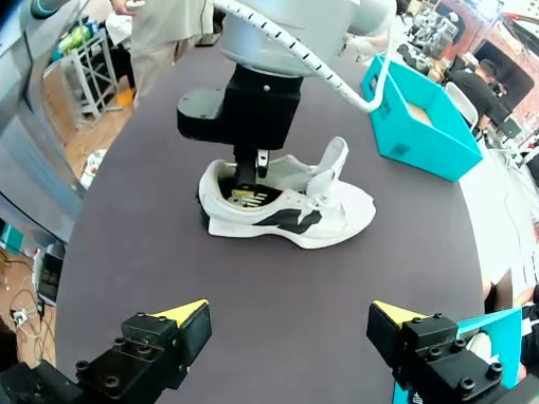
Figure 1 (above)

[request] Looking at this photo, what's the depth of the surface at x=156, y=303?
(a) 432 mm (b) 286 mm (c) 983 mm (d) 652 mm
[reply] b
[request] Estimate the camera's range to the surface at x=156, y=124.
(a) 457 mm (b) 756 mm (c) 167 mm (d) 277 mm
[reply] a
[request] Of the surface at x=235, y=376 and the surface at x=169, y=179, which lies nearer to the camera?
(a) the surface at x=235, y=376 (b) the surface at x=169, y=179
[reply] a
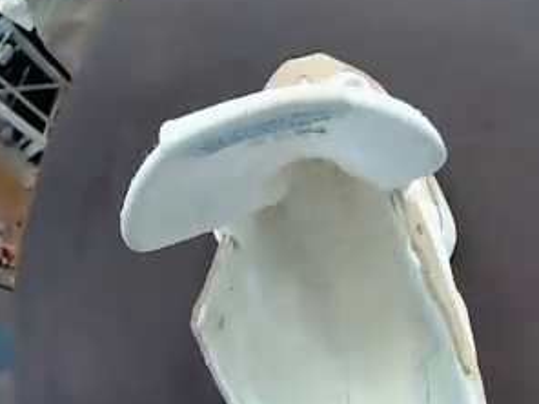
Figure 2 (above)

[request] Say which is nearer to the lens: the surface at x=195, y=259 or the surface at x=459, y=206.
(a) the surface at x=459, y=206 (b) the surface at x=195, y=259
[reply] a
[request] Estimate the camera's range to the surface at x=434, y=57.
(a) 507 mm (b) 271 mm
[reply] b
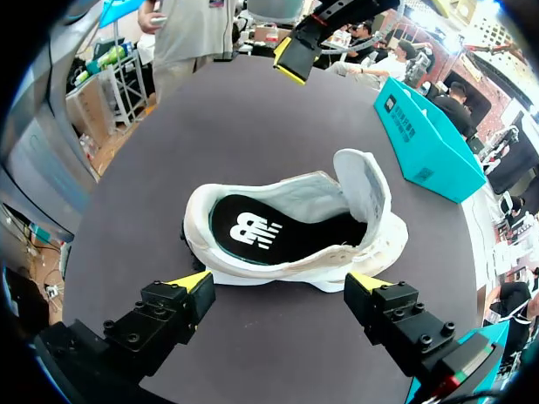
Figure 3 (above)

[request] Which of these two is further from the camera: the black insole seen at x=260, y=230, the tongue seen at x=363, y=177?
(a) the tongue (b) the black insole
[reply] b
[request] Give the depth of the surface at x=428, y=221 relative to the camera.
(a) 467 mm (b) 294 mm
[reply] b
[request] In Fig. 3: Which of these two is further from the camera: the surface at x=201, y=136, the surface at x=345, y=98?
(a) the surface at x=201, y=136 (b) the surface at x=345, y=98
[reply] b
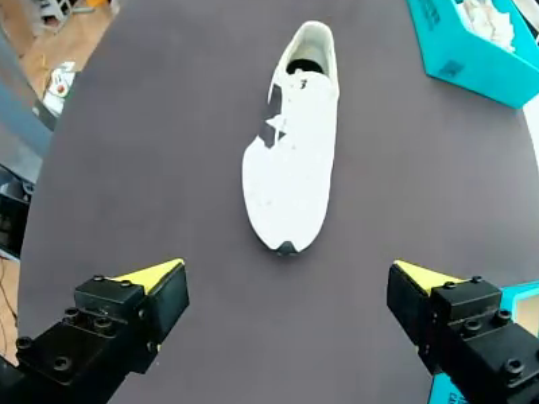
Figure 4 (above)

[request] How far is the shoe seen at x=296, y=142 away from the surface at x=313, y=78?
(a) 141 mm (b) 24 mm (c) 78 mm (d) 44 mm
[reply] c
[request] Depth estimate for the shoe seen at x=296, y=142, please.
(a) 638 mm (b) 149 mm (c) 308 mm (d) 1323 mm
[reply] c
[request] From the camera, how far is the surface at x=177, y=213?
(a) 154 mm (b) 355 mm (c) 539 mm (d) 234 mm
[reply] b
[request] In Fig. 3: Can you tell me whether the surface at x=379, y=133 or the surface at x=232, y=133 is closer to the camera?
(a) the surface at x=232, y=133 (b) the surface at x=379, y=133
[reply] a
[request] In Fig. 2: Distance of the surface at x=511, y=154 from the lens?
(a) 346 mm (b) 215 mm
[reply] b
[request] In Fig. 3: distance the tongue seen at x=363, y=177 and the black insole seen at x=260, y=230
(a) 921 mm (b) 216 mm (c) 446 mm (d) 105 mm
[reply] d
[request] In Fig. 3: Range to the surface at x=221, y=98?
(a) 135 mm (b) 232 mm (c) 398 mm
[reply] c
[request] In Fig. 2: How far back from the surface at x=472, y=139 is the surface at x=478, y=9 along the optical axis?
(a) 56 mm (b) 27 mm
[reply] a
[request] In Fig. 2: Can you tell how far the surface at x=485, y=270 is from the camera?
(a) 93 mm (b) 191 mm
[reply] b
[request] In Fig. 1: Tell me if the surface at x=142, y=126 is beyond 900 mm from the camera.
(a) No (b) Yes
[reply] a
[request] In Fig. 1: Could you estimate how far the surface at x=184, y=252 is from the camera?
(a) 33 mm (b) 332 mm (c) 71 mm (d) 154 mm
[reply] b
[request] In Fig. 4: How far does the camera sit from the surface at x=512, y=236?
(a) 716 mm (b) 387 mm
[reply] b
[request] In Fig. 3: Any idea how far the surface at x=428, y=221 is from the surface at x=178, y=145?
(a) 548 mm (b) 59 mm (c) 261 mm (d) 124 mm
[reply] a
